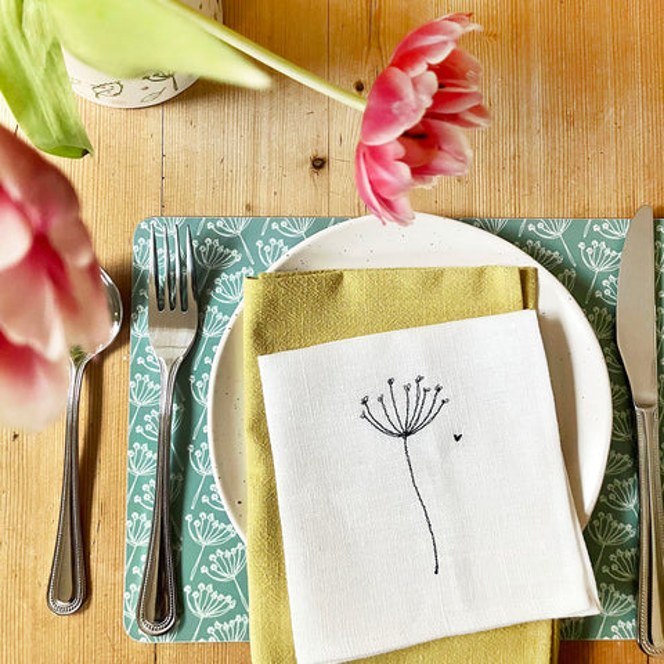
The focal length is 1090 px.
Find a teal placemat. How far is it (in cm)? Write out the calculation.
Location: (191, 450)
Edges: (129, 441), (660, 379)
Span in the image = sqrt((660 - 129)^2 + (441 - 379)^2) = 535 px
Actual span: about 27.0 cm
Distance from the camera = focal length * actual span / span in the image = 1090 * 27.0 / 535 = 55.0 cm
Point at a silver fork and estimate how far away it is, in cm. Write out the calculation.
Location: (169, 356)
Edges: (155, 635), (177, 228)
Span in the image = sqrt((177 - 155)^2 + (635 - 228)^2) = 408 px
Actual span: about 20.4 cm
Distance from the camera = focal length * actual span / span in the image = 1090 * 20.4 / 408 = 54.5 cm
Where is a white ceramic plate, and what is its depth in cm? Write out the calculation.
Location: (432, 251)
Edges: (222, 339), (601, 350)
Span in the image = sqrt((601 - 222)^2 + (350 - 339)^2) = 379 px
Actual span: about 18.7 cm
Distance from the camera = focal length * actual span / span in the image = 1090 * 18.7 / 379 = 53.8 cm
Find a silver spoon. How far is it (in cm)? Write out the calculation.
Location: (68, 508)
Edges: (60, 613), (101, 273)
Span in the image = sqrt((101 - 60)^2 + (613 - 273)^2) = 342 px
Actual span: about 17.0 cm
Distance from the camera = focal length * actual span / span in the image = 1090 * 17.0 / 342 = 54.2 cm
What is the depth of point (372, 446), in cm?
52.0
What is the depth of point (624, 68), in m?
0.573
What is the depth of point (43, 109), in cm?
34.3
